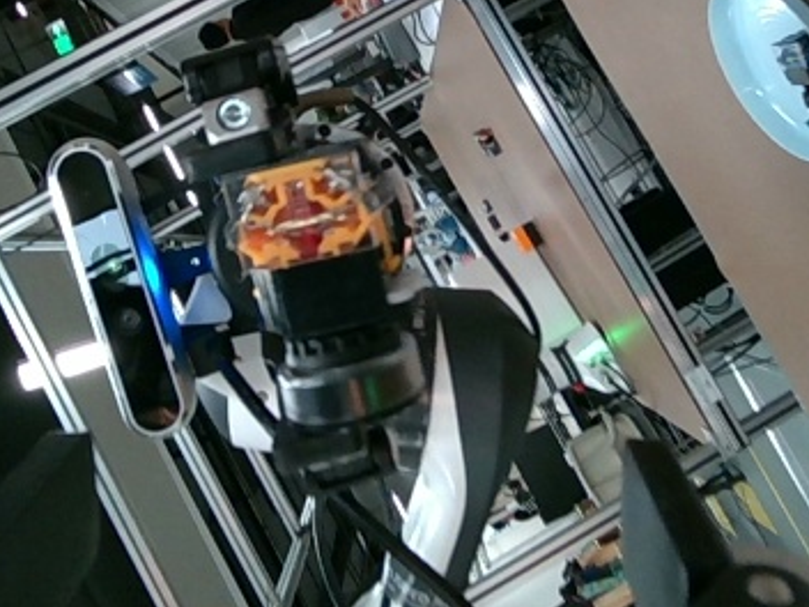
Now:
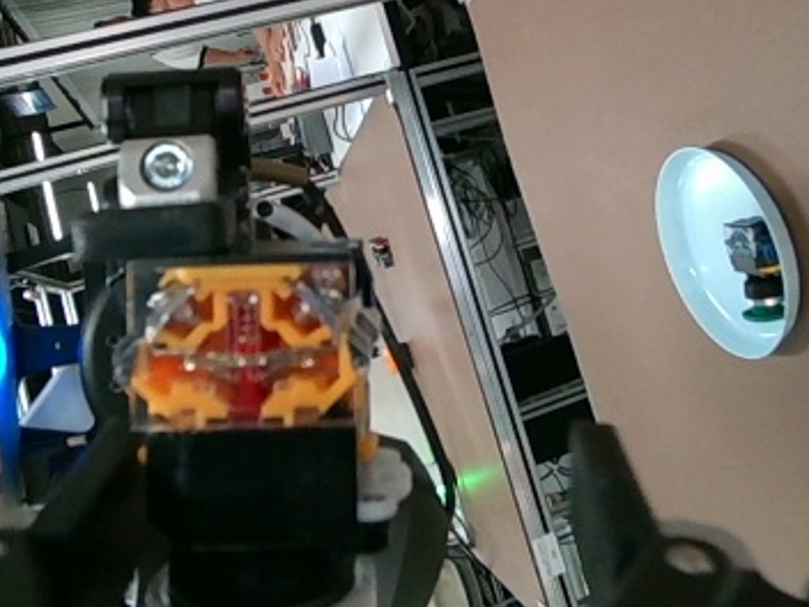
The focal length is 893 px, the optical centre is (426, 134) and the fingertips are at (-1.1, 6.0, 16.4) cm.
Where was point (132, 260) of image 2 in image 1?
[223, 175]
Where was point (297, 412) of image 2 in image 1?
[340, 247]
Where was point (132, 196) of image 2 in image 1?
[215, 137]
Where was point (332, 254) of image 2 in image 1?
[342, 147]
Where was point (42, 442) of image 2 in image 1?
[197, 333]
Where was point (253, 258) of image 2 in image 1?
[295, 160]
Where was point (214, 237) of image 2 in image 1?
[270, 152]
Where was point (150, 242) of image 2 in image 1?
[231, 161]
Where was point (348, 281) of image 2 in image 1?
[355, 163]
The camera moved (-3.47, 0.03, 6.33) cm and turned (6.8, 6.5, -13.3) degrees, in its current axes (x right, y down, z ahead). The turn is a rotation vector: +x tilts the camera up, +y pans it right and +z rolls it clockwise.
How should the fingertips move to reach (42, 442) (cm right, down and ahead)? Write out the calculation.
In image 1: (197, 333)
Lens distortion: small
Without the rotation = (197, 333) rotated by (-6.8, -6.5, 13.3) degrees = (21, 382)
Shift in y = 382 - 442 = -60 px
Pixels from centre = 382 - 134 = 248 px
Depth = (focal length * move down - pixels from centre * move ahead) / shift = (893 * 0.03 - 248 * 6.33) / (-60) = (26.79 - 1569.84) / (-60) = -1543.05 / (-60) = 25.7 cm
Right of the camera: about -11.2 cm
Down from the camera: about 9.0 cm
From the fingertips = (right, down, depth) - fingertips = (-11.2, 9.0, 25.7) - (-1.1, 6.0, 16.4) = (-10.1, 3.0, 9.3) cm
If I closed now, would that point be between the fingertips? no
